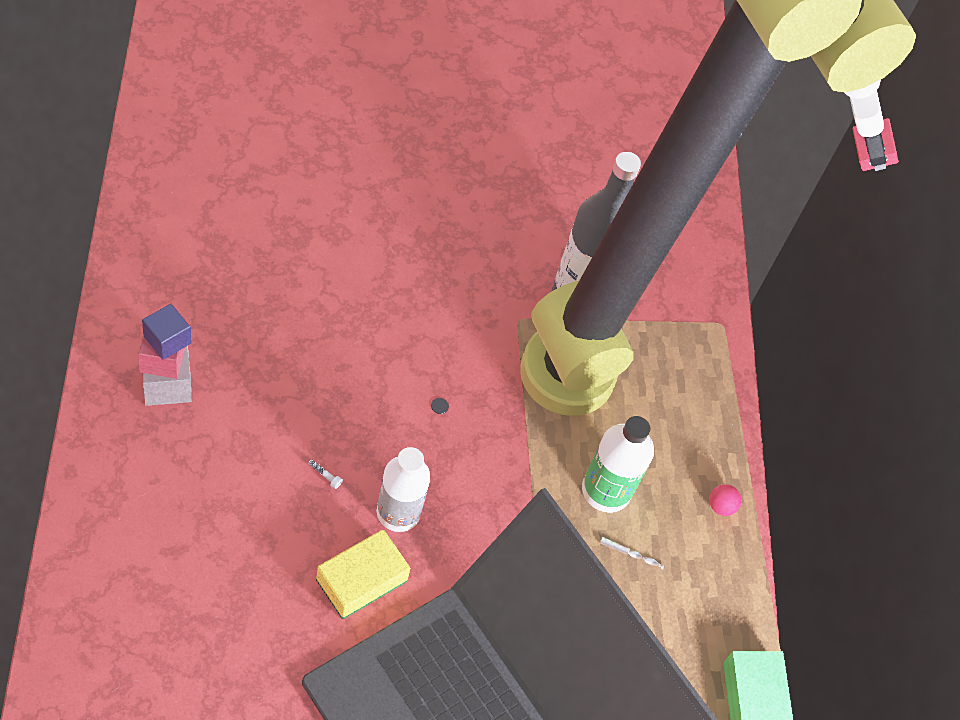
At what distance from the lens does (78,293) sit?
3023mm

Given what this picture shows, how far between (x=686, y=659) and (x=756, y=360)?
135.7 centimetres

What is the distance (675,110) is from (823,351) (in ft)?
3.949

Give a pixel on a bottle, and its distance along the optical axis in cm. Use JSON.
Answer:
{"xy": [618, 465], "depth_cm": 177.9}

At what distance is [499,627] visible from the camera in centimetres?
174.4

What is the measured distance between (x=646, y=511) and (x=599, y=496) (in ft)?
0.245

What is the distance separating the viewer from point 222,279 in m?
1.972

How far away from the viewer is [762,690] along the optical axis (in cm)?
174.6

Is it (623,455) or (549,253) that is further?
(549,253)

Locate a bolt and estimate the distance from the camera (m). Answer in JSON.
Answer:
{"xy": [326, 474], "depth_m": 1.838}

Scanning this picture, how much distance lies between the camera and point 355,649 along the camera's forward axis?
5.672ft

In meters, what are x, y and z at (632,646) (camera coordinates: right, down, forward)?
(0.165, 0.310, 1.625)

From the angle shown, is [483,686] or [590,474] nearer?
[483,686]

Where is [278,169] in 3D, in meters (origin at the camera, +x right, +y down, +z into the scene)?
(-0.279, -0.263, 2.077)

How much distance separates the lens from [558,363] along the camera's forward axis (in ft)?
6.101

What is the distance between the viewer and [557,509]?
1670mm

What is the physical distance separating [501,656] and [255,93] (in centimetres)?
89.3

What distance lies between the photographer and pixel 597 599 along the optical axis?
1.648 meters

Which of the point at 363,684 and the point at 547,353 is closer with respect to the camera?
the point at 363,684
